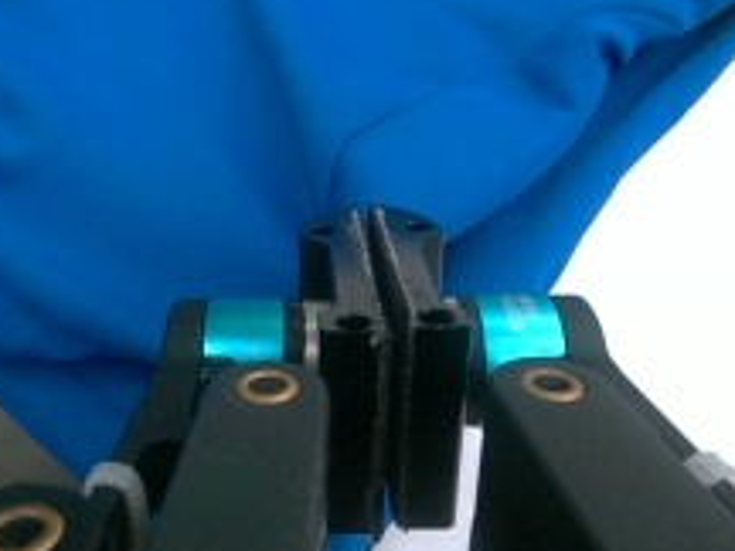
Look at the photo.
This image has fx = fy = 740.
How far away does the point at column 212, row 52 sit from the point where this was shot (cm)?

18.7

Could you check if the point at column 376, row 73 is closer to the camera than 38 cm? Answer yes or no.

Yes.

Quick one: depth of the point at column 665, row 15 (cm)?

19.6

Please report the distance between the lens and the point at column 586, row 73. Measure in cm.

18.6

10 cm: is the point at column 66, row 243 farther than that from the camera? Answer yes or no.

Yes.

